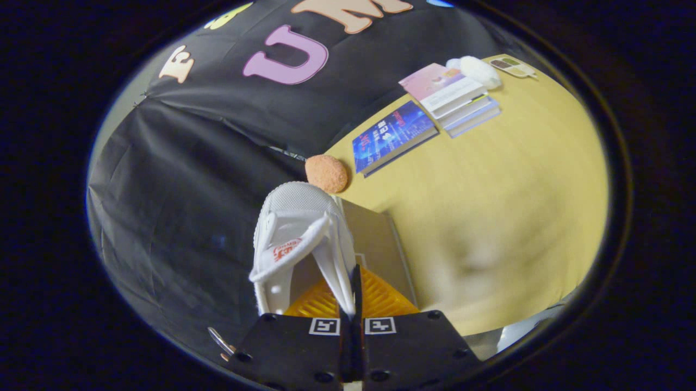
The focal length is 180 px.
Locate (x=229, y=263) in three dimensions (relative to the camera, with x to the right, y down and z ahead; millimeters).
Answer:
(-443, 252, 498)

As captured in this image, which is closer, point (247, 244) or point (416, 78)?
point (416, 78)

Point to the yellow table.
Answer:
(506,218)

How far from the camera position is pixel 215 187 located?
56.1 centimetres

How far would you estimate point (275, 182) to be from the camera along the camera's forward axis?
2.644ft

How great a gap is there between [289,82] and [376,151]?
529 mm

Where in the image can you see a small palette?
(511, 66)

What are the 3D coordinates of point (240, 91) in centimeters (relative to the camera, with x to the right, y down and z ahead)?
(-50.0, -56.7, 51.8)

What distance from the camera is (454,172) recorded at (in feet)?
1.092

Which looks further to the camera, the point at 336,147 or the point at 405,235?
the point at 336,147

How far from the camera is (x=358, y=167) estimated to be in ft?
1.678

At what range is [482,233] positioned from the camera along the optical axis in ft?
0.830

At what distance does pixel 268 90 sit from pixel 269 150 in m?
0.368

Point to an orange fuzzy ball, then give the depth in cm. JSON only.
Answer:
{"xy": [325, 172], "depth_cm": 55.7}

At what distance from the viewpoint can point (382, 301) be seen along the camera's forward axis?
0.094 metres

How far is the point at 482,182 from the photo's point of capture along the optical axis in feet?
0.919

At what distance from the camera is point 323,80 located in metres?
0.558

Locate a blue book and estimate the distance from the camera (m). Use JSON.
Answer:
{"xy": [393, 135], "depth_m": 0.452}

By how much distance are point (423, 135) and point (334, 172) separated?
0.296m

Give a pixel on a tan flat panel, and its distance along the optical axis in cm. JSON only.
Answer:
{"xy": [379, 245], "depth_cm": 29.9}

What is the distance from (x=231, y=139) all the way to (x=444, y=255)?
946 millimetres

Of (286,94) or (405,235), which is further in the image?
(286,94)

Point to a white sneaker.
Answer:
(297,238)
